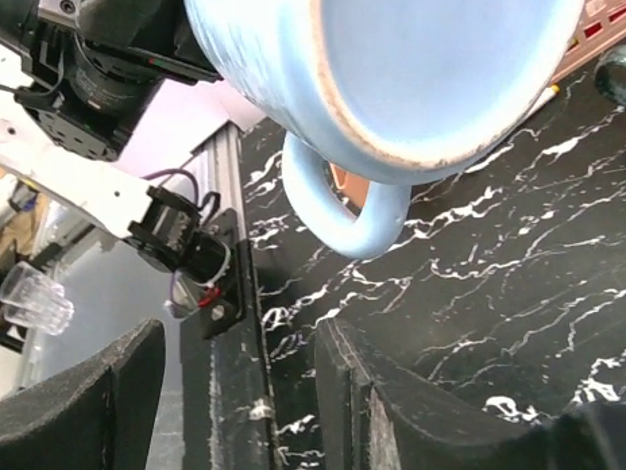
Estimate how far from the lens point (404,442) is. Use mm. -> 64 mm
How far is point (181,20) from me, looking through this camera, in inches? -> 8.0 in
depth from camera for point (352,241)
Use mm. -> 180 mm
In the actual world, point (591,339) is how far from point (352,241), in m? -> 0.277 m
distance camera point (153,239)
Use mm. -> 593 mm
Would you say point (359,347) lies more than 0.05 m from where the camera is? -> yep
